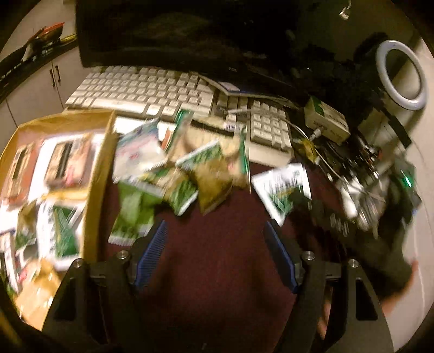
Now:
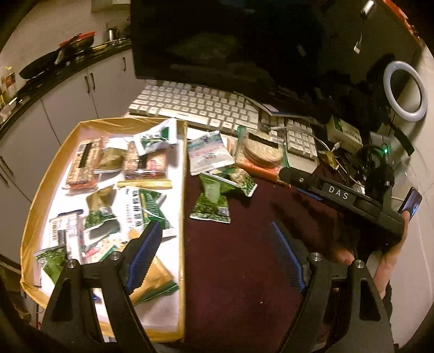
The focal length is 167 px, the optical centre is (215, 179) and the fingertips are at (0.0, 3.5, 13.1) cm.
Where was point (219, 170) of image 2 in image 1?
[145, 173]
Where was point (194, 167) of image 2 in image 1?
[117, 171]
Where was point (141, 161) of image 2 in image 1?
[62, 168]
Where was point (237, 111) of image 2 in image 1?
[186, 92]
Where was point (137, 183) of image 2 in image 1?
[57, 195]
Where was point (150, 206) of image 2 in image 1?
[62, 226]
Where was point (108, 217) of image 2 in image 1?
[29, 240]
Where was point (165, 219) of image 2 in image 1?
[74, 244]
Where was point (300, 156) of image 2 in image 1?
[268, 147]
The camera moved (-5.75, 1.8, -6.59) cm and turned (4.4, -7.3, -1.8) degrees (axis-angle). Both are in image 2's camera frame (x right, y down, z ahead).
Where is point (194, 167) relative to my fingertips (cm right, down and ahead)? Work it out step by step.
In image 1: (117, 171)
Lens distortion: too large to triangulate
Estimated depth: about 24.7 cm
Right of the camera = (x - centre x) * depth / focal length = (194 - 215) * 24.7 / 167 = -3.1 cm
Down from the camera = (y - centre y) * depth / focal length = (167 - 179) * 24.7 / 167 = -1.8 cm
Offset = (right, down, depth) - fingertips = (-3.1, -1.8, 24.7) - (0.0, 3.5, 13.1) = (-3.1, -5.3, 11.6) cm
If I closed now, would that point be between the fingertips? no
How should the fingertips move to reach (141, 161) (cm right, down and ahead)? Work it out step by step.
In image 1: (62, 168)
Lens distortion: too large to triangulate
Estimated depth: about 22.2 cm
Right of the camera: about -10.6 cm
Down from the camera: about -2.5 cm
Offset = (right, down, depth) - fingertips = (-10.6, -2.5, 22.2) - (0.0, 3.5, 13.1) = (-10.6, -6.0, 9.1) cm
If I closed now, would that point be between the fingertips? no
